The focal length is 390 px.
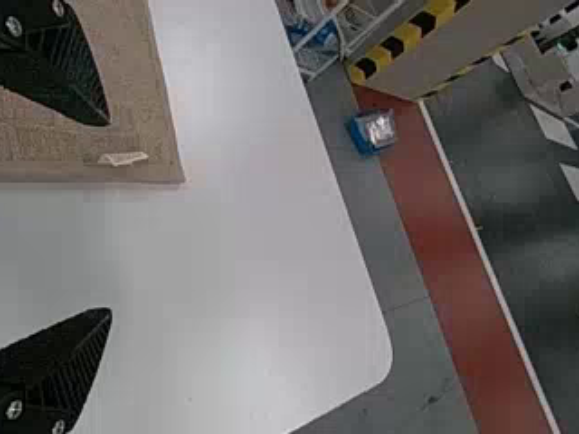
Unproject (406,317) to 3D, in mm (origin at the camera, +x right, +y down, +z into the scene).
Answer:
(539, 468, 1868)

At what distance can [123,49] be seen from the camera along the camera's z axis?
32.9 centimetres

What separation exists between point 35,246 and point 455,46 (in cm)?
257.6

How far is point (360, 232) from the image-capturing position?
6.162 ft

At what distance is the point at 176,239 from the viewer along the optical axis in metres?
0.301

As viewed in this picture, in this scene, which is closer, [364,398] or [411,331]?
[364,398]

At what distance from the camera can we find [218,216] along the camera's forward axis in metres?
0.335

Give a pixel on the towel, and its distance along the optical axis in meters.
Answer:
(136, 100), 0.319 meters

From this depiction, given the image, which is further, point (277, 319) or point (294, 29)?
point (294, 29)

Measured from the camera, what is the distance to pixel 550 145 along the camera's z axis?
5609 mm

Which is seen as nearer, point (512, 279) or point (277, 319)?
point (277, 319)

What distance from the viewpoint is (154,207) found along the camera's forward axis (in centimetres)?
29.8

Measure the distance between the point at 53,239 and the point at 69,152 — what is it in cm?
6.5

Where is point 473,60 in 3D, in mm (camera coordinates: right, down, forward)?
(1158, -993, 2553)

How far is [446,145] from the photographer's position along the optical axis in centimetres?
304.5

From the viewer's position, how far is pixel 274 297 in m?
0.345

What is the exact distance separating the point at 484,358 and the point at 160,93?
2.386m

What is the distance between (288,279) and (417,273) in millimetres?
1847
